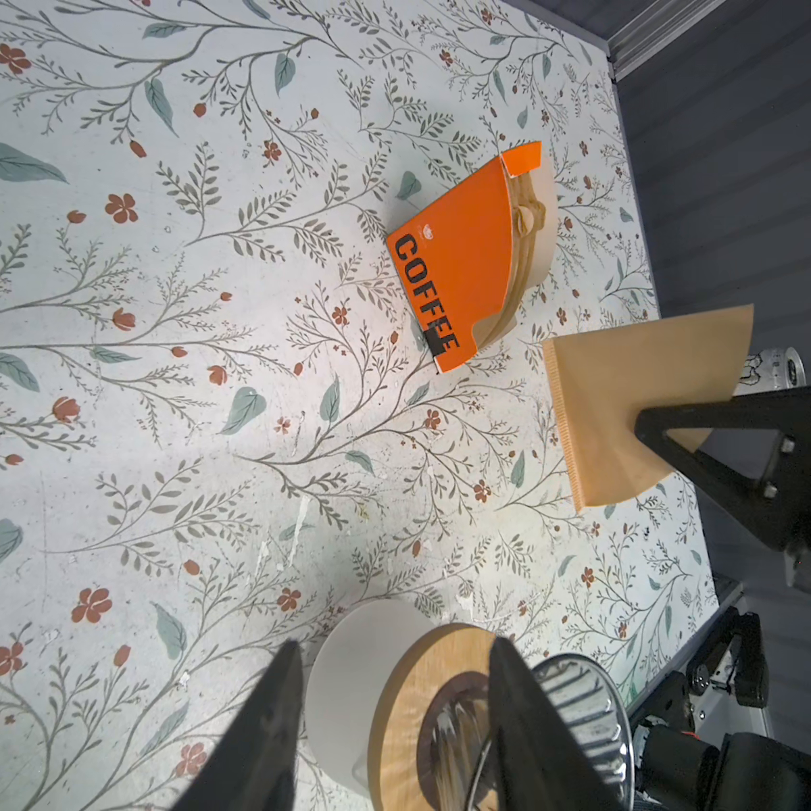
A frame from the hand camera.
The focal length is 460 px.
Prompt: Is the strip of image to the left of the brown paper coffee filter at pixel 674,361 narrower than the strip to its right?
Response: no

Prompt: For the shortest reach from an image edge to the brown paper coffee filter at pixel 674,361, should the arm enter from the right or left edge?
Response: right

